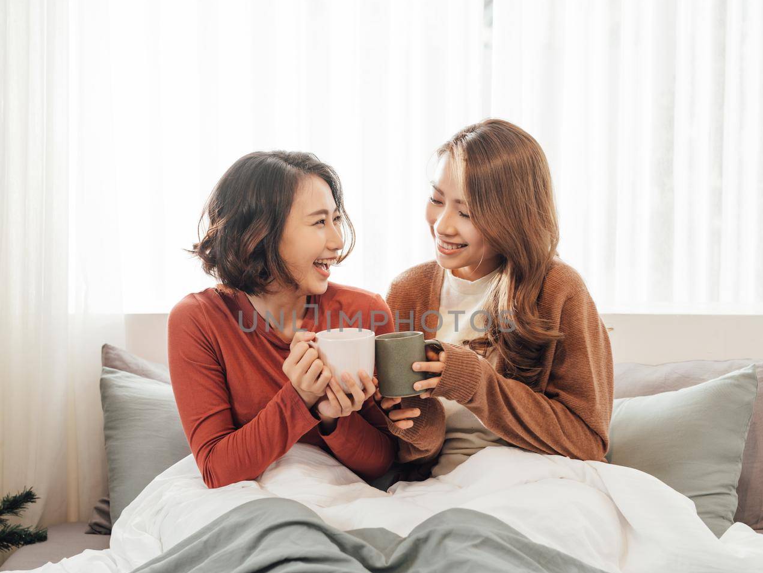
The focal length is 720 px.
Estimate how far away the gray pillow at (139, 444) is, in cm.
181.9
